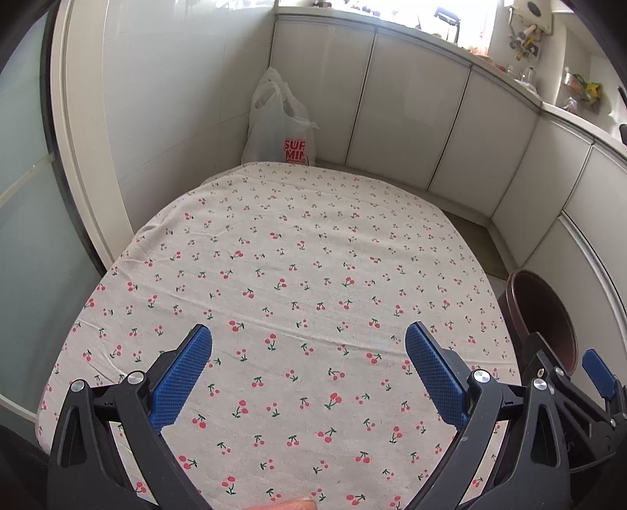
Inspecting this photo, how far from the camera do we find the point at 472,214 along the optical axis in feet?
3.308

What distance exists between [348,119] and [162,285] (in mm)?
931

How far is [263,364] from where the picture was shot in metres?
0.222

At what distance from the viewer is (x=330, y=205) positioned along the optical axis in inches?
17.13

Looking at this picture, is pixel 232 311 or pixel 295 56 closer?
pixel 232 311

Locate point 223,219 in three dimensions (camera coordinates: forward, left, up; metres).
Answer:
(0.370, 0.137, 0.066)

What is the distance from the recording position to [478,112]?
67.2cm

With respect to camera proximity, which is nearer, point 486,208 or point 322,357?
point 322,357

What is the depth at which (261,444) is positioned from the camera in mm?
165

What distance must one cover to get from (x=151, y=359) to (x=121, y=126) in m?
0.415

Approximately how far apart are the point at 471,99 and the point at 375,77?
1.358 ft

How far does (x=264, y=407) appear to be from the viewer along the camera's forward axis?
192 mm

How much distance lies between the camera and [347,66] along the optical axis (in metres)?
0.707

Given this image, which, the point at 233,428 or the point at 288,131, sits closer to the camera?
the point at 233,428

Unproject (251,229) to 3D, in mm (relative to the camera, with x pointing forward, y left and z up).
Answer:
(360, 87, 46)

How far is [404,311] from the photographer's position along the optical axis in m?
0.292

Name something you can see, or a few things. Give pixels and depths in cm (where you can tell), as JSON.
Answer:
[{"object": "cherry-print cloth", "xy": [298, 298], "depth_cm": 28.6}, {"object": "bin", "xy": [543, 318]}]

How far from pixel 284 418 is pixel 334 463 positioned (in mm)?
65
